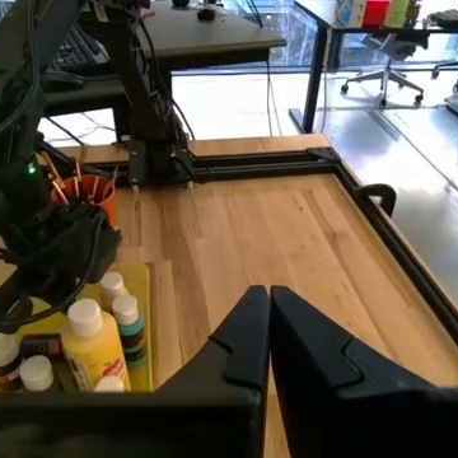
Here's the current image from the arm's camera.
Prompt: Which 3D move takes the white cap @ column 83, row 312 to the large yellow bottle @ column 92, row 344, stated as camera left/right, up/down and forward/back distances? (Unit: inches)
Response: right by 0.3, then down by 1.1, then forward by 0.1

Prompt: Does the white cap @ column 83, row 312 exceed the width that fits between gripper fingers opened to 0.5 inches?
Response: yes

